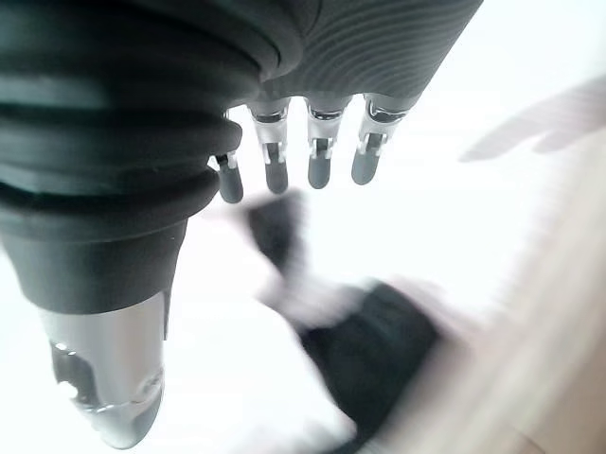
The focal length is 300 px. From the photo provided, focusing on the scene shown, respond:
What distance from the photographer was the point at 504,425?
339 mm

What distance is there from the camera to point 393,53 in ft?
0.26

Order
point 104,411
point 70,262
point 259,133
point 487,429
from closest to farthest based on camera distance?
point 70,262, point 104,411, point 259,133, point 487,429

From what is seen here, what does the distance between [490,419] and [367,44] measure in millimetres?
427

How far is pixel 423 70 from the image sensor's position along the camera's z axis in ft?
0.29

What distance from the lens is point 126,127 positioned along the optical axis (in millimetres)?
45

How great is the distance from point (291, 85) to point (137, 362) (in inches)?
3.62

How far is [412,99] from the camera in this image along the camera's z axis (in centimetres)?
10.9

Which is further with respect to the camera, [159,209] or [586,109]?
[586,109]

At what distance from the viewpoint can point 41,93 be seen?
0.131 ft

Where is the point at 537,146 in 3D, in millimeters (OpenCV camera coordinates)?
(197, -74, 240)

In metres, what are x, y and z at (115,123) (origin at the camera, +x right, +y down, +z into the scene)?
(-0.026, -0.017, 0.044)

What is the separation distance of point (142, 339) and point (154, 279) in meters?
0.02

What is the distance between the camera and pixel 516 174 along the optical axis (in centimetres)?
24.2

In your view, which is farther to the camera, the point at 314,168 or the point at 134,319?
the point at 314,168

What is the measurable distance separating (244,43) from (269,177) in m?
0.11

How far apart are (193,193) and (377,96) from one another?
0.08m

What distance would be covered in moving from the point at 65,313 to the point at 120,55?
0.05 m

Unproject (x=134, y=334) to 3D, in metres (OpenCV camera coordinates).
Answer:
(-0.036, 0.022, 0.070)

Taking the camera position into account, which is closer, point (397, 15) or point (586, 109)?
point (397, 15)

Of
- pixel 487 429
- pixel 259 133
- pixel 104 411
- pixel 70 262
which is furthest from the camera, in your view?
pixel 487 429

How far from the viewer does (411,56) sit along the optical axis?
8.1 cm

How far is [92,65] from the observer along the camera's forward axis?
4.0 cm
